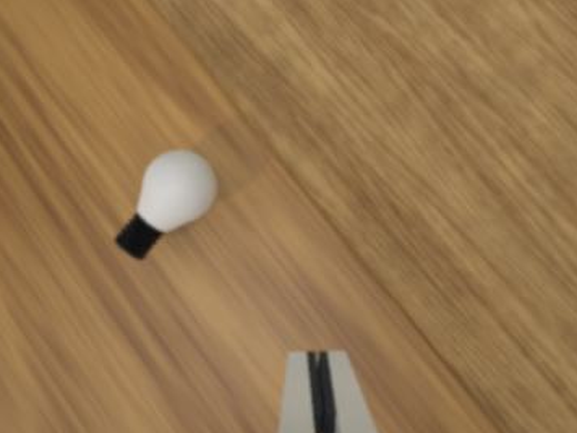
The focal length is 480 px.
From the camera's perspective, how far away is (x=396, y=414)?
184mm

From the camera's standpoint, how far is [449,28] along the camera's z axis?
2.731 ft

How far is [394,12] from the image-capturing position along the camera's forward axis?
0.841 metres

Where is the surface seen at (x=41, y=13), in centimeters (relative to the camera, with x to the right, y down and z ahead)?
(-10.8, -8.9, 20.1)

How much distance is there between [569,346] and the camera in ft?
2.631

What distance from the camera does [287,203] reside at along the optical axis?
7.47 inches

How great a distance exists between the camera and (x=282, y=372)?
0.188m

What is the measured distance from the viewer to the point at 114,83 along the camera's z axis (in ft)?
0.647

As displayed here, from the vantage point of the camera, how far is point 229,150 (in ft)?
0.631
